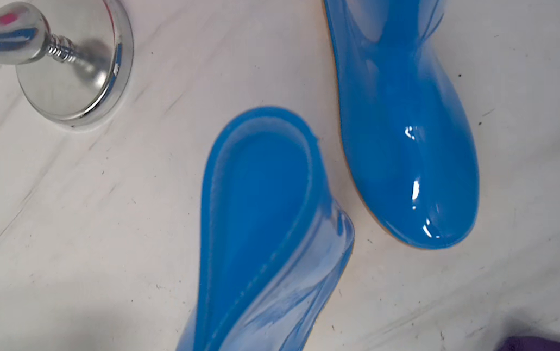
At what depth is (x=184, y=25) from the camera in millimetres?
361

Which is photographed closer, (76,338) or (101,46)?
(101,46)

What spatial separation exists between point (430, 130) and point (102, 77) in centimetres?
29.9

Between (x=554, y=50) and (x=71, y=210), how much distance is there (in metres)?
0.457

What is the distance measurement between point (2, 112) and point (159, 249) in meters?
0.262

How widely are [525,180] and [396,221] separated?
102 millimetres

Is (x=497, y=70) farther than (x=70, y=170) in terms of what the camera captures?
No

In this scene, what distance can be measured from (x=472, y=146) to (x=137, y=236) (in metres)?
0.309

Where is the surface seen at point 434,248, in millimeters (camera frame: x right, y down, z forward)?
(110, 51, 303)

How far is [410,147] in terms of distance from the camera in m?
0.277

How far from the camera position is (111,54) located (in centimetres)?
35.1

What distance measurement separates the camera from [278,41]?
1.146 ft

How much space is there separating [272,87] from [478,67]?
0.160m

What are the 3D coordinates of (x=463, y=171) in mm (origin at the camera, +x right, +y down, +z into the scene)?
(123, -2, 290)

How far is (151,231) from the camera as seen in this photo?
0.369 meters

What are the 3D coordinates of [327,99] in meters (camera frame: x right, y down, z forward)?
(0.038, -0.063, 0.344)

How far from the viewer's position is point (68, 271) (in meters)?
0.385

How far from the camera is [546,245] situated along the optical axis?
32.5 cm

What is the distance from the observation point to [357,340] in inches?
13.52

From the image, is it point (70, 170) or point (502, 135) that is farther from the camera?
point (70, 170)

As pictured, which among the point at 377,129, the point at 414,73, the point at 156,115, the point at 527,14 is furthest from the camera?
the point at 156,115

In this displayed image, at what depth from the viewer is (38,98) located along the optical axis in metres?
0.364

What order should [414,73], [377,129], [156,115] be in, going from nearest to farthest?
1. [414,73]
2. [377,129]
3. [156,115]
